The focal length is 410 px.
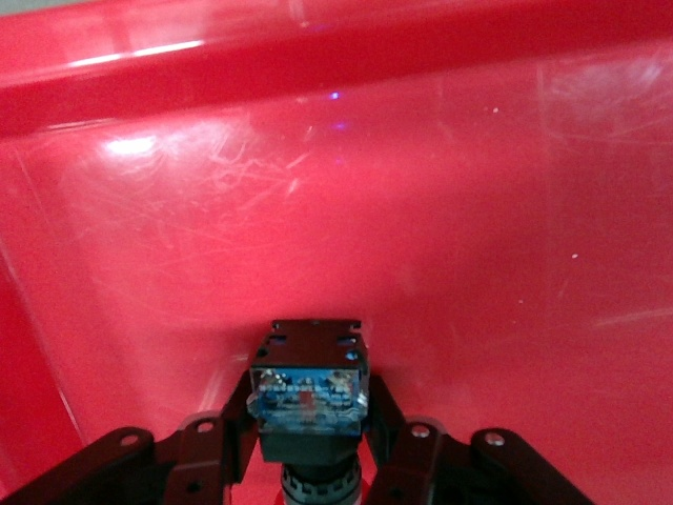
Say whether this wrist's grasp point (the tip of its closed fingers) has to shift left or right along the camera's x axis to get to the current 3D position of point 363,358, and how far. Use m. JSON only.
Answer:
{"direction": "right", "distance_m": 0.018}

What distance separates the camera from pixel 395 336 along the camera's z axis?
0.15 meters

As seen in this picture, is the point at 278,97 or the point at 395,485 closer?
the point at 395,485

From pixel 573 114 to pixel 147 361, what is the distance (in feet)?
0.55

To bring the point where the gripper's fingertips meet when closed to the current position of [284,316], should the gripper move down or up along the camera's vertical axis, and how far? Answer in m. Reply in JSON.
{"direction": "up", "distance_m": 0.041}

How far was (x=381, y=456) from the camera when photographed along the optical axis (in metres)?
0.11

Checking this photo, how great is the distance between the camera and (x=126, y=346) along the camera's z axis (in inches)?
5.99

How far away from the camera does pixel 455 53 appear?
0.11 meters

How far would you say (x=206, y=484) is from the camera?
89mm

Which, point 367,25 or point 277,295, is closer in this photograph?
point 367,25

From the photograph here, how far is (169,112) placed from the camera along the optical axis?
12.1 cm

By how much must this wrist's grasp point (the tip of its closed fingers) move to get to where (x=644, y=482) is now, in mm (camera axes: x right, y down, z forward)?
(134, 30, 1)

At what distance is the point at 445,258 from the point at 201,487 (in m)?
0.10

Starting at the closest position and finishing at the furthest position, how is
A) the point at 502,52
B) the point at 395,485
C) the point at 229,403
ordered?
the point at 395,485 → the point at 502,52 → the point at 229,403

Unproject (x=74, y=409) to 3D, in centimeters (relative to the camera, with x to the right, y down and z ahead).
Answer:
(-10.7, 6.2, 16.3)

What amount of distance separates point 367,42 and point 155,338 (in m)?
0.12

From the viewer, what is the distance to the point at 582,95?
0.380 feet

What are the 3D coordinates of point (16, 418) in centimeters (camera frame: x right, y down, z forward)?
(-11.8, 5.9, 14.7)

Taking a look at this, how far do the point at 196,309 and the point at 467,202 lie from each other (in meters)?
0.10

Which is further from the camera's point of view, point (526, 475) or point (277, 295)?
point (277, 295)

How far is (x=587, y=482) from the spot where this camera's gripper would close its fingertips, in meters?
0.12

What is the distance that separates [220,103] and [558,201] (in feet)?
0.35

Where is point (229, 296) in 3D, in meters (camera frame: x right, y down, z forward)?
(-0.039, 0.014, 0.143)

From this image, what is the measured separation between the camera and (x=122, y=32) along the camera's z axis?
94 mm

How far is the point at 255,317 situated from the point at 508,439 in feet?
0.29

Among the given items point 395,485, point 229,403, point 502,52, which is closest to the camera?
point 395,485

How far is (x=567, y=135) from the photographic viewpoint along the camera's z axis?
12.0 cm
